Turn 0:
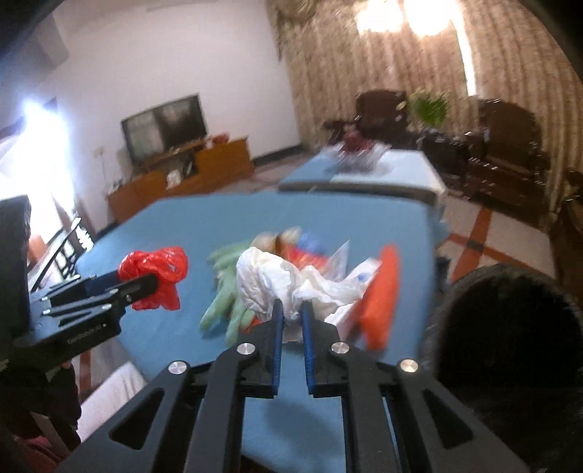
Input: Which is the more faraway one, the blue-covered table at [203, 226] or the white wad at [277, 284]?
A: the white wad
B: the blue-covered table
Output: B
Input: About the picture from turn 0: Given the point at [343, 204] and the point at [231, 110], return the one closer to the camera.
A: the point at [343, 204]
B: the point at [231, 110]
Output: A
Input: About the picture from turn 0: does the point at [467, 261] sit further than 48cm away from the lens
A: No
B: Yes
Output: B
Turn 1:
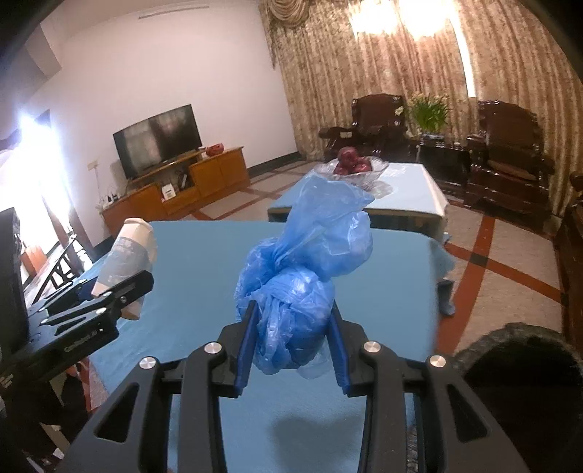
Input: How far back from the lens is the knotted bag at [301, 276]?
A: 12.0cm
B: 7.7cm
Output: A
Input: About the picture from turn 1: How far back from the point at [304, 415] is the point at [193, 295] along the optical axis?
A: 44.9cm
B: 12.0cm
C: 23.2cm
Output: C
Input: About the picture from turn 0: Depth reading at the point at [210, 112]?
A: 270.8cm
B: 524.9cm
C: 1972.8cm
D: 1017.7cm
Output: A
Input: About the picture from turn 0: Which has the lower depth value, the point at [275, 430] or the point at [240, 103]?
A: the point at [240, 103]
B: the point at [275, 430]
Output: B
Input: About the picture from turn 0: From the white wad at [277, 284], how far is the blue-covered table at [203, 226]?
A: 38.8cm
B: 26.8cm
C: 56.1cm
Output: C
